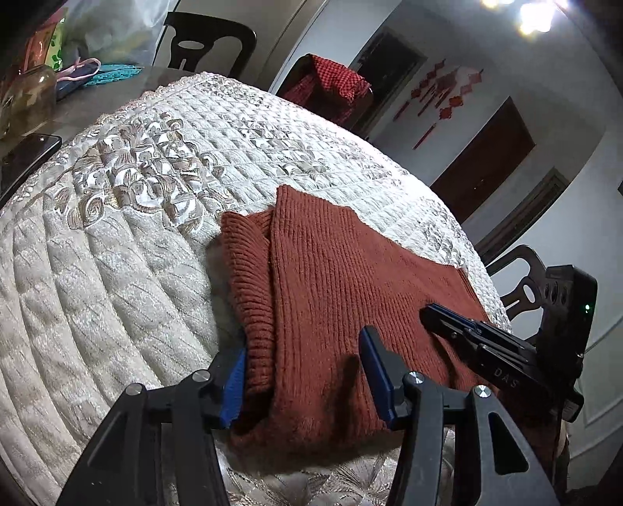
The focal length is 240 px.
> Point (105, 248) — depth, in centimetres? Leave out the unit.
10.5
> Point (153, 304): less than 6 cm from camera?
No.
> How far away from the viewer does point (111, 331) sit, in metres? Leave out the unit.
0.086
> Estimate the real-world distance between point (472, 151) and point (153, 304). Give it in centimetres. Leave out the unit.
284.2
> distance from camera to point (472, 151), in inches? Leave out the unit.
74.1
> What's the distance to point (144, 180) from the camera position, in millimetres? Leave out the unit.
148
